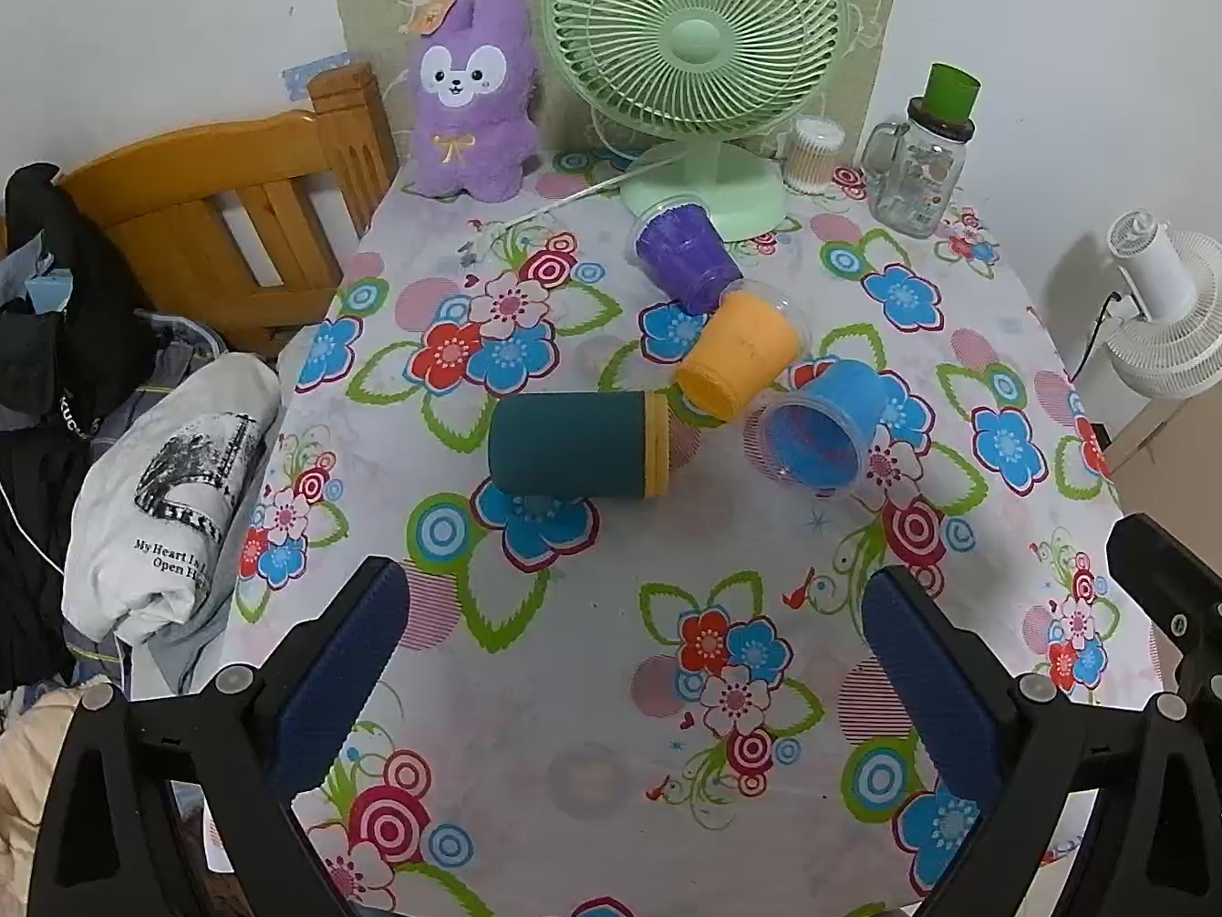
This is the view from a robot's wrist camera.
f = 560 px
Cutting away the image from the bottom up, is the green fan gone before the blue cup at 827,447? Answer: No.
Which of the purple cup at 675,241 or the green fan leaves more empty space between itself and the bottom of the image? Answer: The green fan.
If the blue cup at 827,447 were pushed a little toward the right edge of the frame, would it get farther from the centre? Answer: Yes.
